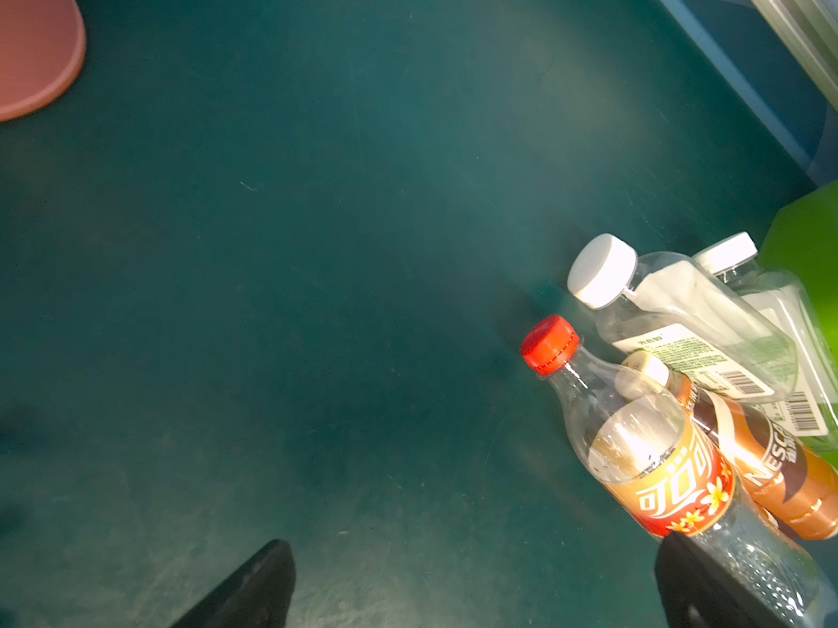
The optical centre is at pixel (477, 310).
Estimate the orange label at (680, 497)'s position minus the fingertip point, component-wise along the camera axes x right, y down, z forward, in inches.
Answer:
4.1, 0.8, 3.2
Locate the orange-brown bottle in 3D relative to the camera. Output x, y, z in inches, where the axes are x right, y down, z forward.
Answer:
7.6, 3.1, 8.5
